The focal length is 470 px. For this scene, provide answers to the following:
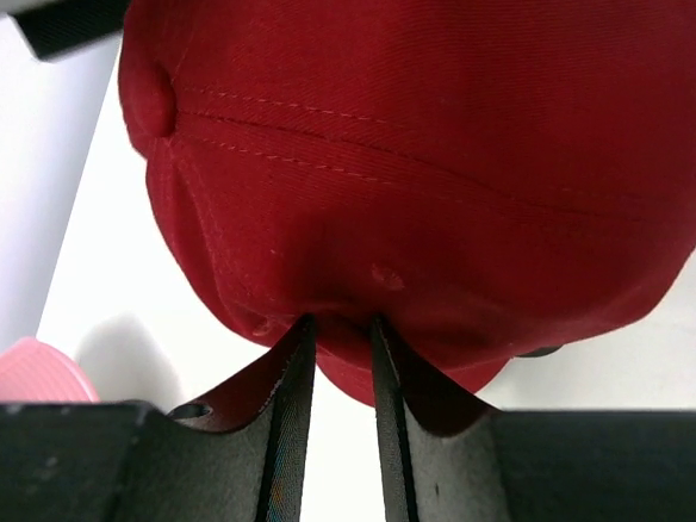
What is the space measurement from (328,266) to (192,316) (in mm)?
369

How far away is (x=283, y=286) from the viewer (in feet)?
0.449

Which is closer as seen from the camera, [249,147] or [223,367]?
[249,147]

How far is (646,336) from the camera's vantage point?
0.258 meters

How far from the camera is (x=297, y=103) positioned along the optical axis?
0.388 ft

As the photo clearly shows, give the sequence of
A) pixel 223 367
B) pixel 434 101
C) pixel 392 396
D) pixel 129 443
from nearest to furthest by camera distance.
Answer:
pixel 129 443 → pixel 392 396 → pixel 434 101 → pixel 223 367

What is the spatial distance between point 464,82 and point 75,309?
2.023ft

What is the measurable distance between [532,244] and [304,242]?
0.060 metres

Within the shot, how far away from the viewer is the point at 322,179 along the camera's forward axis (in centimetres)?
12.1

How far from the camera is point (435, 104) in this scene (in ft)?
0.357

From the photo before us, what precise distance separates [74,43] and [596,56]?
16.6cm

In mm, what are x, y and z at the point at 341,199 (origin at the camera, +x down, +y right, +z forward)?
(-16, -2, 122)

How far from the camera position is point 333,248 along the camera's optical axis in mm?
129

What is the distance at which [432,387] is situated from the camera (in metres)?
0.090

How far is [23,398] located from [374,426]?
0.911ft

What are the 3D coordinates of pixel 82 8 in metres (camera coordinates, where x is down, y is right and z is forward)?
(-0.084, -0.089, 0.157)

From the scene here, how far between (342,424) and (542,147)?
11.08 inches

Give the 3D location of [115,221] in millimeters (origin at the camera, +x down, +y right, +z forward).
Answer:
(-50, -292, 585)

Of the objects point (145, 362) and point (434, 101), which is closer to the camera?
point (434, 101)

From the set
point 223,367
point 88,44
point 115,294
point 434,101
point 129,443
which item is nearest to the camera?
point 129,443

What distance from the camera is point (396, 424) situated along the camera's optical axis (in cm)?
6.9

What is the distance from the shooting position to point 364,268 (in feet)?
0.430
